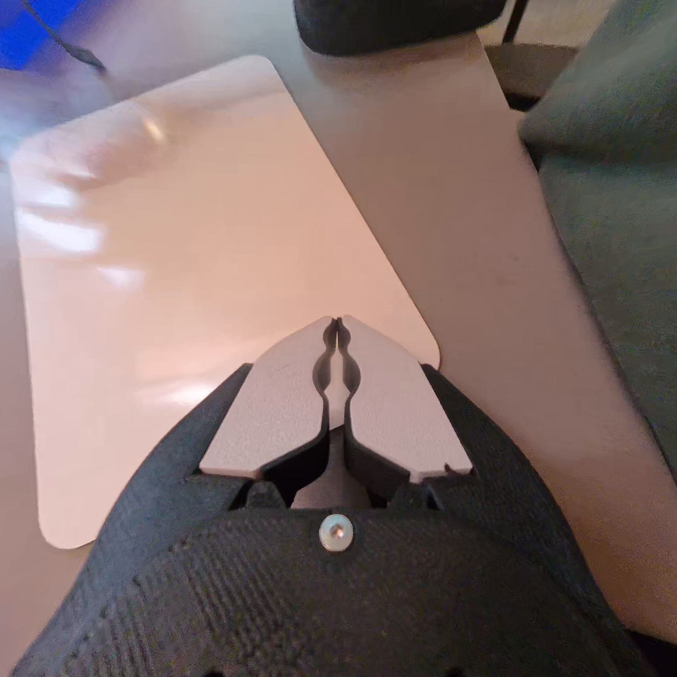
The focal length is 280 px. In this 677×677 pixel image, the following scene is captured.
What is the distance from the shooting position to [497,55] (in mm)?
326

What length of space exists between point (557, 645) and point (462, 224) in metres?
0.198

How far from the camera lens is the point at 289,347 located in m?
0.103

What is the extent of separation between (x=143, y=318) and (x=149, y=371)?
0.118 ft

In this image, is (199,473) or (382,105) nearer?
(199,473)

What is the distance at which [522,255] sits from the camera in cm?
17.9

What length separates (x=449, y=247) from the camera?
18.4cm

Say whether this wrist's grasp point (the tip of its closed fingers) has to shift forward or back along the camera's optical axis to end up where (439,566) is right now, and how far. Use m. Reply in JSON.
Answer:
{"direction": "back", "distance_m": 0.098}

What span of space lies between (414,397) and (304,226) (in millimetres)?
154

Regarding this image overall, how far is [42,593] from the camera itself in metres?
0.138

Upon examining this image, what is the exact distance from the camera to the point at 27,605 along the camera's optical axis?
0.137 m

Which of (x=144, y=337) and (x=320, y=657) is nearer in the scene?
(x=320, y=657)

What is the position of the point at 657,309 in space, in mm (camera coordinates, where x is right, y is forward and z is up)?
(152, 135, 14)

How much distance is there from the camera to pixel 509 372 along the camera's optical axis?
15.7 cm

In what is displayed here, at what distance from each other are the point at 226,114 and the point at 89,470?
10.77 inches

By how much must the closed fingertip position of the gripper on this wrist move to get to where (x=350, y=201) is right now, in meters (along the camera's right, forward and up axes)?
(0.009, 0.055, 0.087)

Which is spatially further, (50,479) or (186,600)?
(50,479)

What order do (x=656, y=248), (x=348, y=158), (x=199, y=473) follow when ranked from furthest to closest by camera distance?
(x=348, y=158)
(x=656, y=248)
(x=199, y=473)

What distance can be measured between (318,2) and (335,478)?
0.369 meters

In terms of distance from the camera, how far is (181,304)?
0.599ft

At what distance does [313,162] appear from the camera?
0.699 ft

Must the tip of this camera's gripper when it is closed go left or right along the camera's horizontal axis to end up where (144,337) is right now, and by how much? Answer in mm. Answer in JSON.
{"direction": "left", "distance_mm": 121}

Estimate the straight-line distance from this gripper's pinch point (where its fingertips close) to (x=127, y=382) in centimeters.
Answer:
13.2

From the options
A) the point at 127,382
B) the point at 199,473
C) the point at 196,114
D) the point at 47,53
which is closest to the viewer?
the point at 199,473

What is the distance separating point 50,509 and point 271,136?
0.278m

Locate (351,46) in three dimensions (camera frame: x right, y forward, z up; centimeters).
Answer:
(1.1, 24.2, 24.9)

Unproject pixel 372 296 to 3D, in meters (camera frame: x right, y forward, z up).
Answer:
(0.021, 0.176, 0.026)
